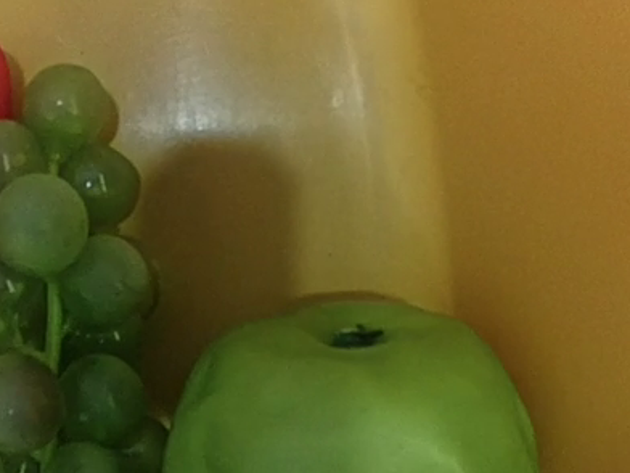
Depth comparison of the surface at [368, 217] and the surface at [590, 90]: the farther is the surface at [368, 217].
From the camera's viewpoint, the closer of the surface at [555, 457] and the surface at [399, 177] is the surface at [555, 457].
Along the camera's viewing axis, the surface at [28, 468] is 3.2 in out.
